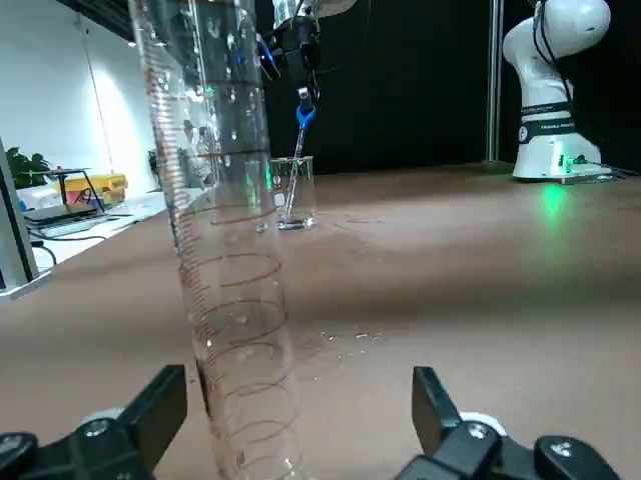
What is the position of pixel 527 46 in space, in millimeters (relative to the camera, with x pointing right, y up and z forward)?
(495, 482, 930)

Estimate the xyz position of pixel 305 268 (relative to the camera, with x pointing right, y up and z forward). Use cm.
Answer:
(-2.0, -2.8, 47.1)

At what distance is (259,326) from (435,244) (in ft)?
1.431

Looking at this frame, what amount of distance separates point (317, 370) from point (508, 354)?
128mm

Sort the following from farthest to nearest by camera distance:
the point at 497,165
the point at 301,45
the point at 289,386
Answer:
1. the point at 497,165
2. the point at 301,45
3. the point at 289,386

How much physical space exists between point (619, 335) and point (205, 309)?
29.1 cm

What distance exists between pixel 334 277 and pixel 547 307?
0.680 ft

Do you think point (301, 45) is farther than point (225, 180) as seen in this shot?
Yes

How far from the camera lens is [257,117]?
111 millimetres

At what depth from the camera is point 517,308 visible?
0.323 m

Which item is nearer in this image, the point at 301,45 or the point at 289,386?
the point at 289,386

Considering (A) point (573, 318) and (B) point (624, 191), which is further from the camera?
(B) point (624, 191)

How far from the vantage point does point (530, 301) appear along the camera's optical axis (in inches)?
13.14

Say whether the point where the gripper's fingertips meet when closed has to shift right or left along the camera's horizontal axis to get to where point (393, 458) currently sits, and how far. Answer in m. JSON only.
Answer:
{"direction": "right", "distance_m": 0.042}

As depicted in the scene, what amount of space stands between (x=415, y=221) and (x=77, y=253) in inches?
22.35

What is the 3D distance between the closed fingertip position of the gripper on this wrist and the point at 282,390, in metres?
0.027

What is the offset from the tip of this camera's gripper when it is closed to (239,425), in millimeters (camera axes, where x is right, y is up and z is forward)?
(-18, -8, -31)

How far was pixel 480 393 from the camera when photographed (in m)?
0.224

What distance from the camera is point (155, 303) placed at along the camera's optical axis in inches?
15.67

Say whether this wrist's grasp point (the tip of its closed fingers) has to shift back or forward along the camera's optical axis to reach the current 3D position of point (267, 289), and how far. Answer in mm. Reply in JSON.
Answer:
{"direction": "back", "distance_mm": 37}

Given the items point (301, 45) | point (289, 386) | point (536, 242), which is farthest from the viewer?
point (301, 45)

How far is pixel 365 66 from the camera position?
5.135 ft

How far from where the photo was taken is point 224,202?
109 millimetres

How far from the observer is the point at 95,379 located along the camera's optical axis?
27.1 centimetres

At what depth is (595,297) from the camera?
330mm

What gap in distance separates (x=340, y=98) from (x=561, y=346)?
149.6 cm

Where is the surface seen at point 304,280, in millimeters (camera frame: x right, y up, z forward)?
(-19, -39, 429)
